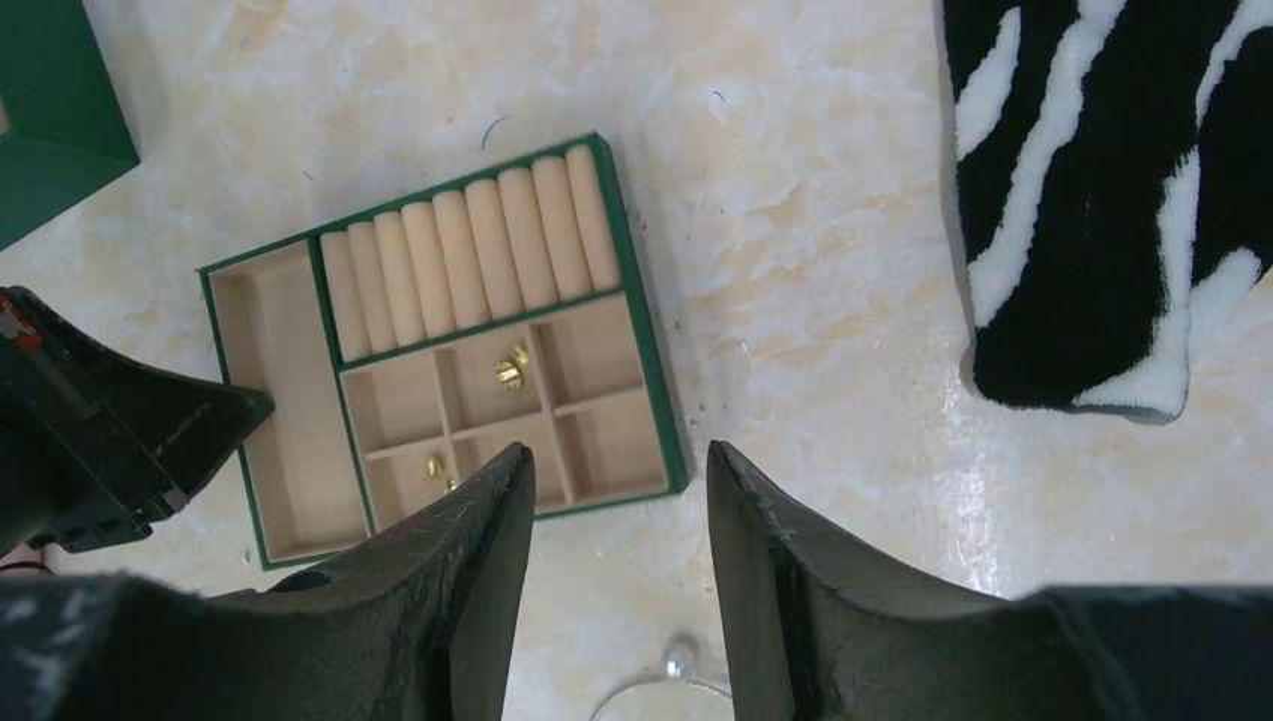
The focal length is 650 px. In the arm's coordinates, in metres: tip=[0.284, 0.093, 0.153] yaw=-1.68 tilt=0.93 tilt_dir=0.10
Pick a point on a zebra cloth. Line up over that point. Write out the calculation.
Zebra cloth: pixel (1116, 89)
Where the gripper would land: (709, 422)
Gap right in the image ≈ 0.141 m
Gap up in the image ≈ 0.115 m
Image right, in the arm's axes = (cos(yaw), sin(yaw)) = (cos(-1.68), sin(-1.68)) = (-0.109, -0.994)
Image up, in the arm's axes = (-sin(yaw), cos(yaw)) = (0.994, -0.109)
Move = gap right × image right + gap up × image up = 0.141 × (-0.109, -0.994) + 0.115 × (0.994, -0.109) = (0.099, -0.153) m
New position = tip + move = (0.284, 0.093) + (0.099, -0.153) = (0.383, -0.060) m
Length of the move = √(0.099² + (-0.153)²) = 0.182 m
Already lined up (within 0.02 m)? 0.182 ≥ 0.02, so no
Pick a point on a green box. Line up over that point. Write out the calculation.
Green box: pixel (452, 419)
Where the gripper would land: (709, 422)
Gap right in the image ≈ -0.119 m
Gap up in the image ≈ -0.001 m
Image right, in the arm's axes = (cos(yaw), sin(yaw)) = (cos(-1.68), sin(-1.68)) = (-0.109, -0.994)
Image up, in the arm's axes = (-sin(yaw), cos(yaw)) = (0.994, -0.109)
Move = gap right × image right + gap up × image up = -0.119 × (-0.109, -0.994) + (-0.001) × (0.994, -0.109) = (0.012, 0.118) m
New position = tip + move = (0.284, 0.093) + (0.012, 0.118) = (0.296, 0.211) m
Length of the move = √(0.012² + 0.118²) = 0.119 m
Already lined up (within 0.02 m)? 0.119 ≥ 0.02, so no
